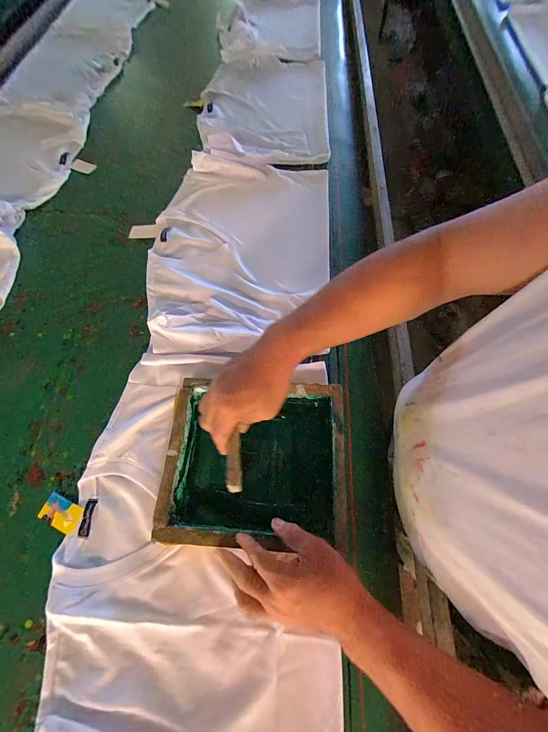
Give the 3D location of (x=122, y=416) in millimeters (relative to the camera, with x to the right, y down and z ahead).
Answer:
(-258, 86, 505)

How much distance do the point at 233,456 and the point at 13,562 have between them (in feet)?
1.244

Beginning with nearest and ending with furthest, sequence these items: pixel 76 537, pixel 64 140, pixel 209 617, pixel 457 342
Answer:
pixel 457 342 < pixel 209 617 < pixel 76 537 < pixel 64 140

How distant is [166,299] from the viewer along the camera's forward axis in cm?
60.3

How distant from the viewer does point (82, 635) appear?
0.384 meters

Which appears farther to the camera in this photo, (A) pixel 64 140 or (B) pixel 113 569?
(A) pixel 64 140

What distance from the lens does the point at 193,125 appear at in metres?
0.821

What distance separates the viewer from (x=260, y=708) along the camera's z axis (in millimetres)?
351

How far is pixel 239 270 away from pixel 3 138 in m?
0.822

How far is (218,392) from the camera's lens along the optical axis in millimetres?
358

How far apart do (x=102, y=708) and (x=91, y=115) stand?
1.327 m

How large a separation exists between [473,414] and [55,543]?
1.924 ft

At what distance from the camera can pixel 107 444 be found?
1.575 ft

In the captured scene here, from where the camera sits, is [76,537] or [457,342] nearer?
[457,342]

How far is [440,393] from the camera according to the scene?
1.097 ft

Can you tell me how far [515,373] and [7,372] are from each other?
769mm

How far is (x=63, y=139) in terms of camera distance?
0.823 meters

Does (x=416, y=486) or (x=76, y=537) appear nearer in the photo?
(x=416, y=486)

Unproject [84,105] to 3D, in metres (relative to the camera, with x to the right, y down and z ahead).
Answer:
(-0.561, -0.769, 0.877)

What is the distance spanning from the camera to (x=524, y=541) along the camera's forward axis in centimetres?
22.0

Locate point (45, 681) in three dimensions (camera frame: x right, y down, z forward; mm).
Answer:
(-284, 391, 368)

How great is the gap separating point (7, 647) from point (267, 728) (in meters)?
0.348

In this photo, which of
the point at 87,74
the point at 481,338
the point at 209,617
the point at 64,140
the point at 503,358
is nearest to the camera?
the point at 503,358
